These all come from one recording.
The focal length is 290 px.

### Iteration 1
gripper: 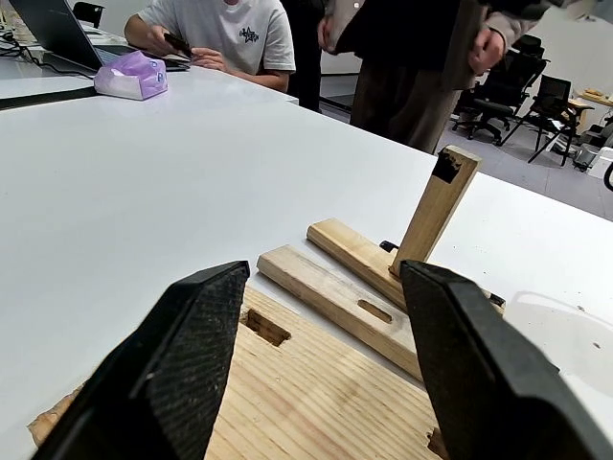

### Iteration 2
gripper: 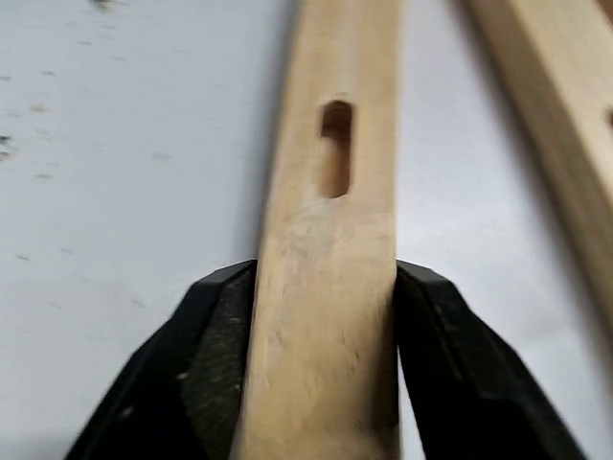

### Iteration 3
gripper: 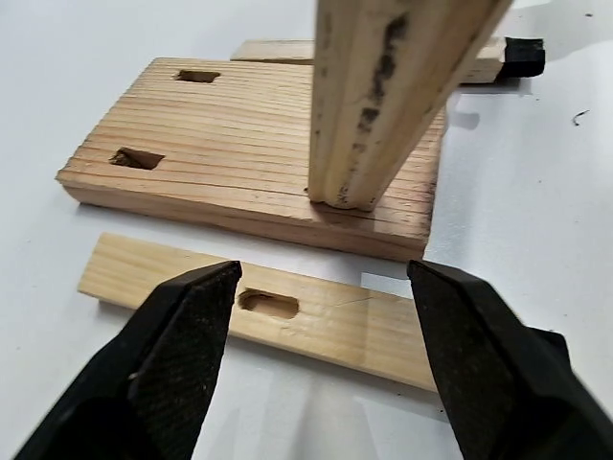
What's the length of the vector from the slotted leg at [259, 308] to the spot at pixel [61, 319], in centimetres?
roughly 12.3 cm
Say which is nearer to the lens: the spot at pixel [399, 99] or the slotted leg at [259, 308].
the spot at pixel [399, 99]
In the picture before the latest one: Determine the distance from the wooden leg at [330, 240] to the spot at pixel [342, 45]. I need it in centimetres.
roughly 7.2 cm
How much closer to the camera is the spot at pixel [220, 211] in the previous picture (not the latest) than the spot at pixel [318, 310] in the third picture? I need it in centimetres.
2.2 cm
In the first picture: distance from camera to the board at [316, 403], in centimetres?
roughly 15.9 cm
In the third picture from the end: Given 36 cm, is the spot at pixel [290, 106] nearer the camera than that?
no
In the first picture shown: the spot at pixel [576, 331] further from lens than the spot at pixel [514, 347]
yes
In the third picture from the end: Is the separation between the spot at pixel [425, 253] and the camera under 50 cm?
yes
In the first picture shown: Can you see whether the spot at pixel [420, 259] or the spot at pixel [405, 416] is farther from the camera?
the spot at pixel [420, 259]
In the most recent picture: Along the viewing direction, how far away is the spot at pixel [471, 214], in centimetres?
roughly 17.0 cm
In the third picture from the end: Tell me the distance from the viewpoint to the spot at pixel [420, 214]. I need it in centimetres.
roughly 21.4 cm
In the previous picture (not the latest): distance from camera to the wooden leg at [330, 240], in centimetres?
roughly 8.5 cm
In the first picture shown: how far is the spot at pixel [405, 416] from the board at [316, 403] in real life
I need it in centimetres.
roughly 5.1 cm
